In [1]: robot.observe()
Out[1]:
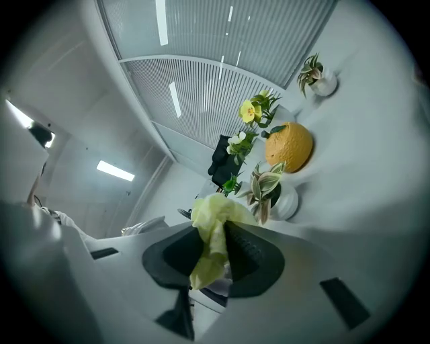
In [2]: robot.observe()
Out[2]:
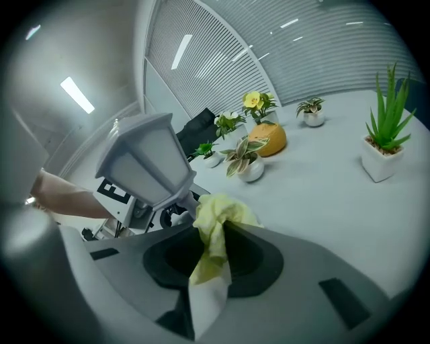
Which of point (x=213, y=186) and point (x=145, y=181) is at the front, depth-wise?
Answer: point (x=145, y=181)
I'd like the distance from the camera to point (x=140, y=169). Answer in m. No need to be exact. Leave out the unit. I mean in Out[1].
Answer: 2.88
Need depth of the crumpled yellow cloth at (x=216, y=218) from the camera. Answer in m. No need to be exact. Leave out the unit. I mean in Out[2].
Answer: 0.08
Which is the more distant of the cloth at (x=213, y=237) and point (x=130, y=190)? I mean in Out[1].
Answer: point (x=130, y=190)
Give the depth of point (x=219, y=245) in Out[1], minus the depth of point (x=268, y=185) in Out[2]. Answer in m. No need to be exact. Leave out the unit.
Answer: -0.10
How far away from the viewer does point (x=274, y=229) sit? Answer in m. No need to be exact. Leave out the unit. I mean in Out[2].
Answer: 0.11
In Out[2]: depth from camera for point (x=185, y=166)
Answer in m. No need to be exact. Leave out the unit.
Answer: 0.09
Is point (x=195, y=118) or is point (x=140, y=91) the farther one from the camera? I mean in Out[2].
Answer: point (x=140, y=91)
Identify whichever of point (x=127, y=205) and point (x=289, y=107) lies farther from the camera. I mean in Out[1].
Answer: point (x=127, y=205)
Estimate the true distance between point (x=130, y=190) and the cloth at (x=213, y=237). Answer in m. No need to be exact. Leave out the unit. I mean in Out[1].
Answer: 3.93
